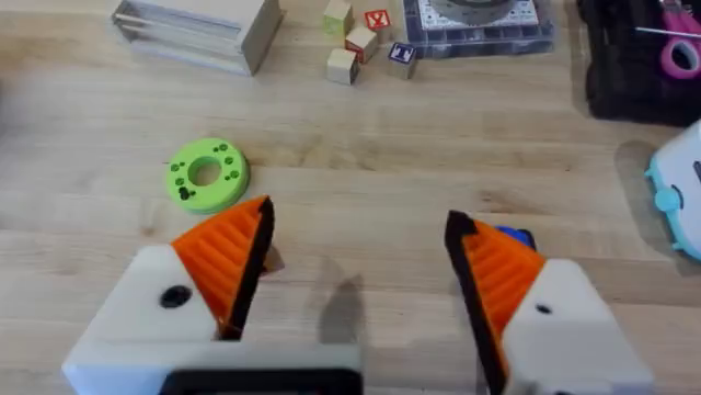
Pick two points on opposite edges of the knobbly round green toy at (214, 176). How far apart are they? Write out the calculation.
True span ≈ 9.0 cm
Edges: (167, 176), (249, 176)
Span in pixels = 249 - 167 = 82 px
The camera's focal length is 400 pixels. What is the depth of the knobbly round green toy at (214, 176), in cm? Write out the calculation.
Distance from the camera = focal length · true span / span in pixels = 400 · 9.0 / 82 = 43.9 cm
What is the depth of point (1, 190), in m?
0.462
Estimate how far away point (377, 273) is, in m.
0.419
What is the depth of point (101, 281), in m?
0.420
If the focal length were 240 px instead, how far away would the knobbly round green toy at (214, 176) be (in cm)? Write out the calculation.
Distance from the camera = focal length · true span / span in pixels = 240 · 9.0 / 82 = 26.3 cm
